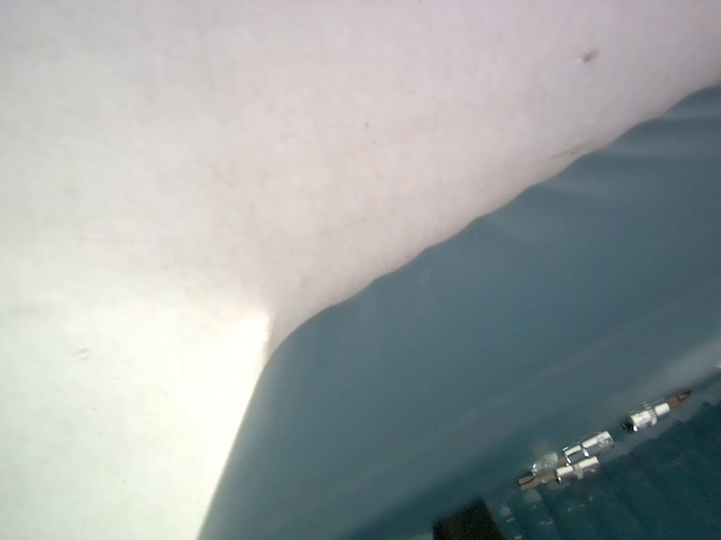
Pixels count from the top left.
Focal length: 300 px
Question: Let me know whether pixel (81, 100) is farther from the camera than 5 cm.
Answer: Yes

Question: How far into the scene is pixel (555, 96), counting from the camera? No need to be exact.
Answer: 7 cm

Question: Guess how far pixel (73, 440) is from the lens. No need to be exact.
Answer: 10 cm

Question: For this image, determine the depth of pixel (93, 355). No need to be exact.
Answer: 9 cm

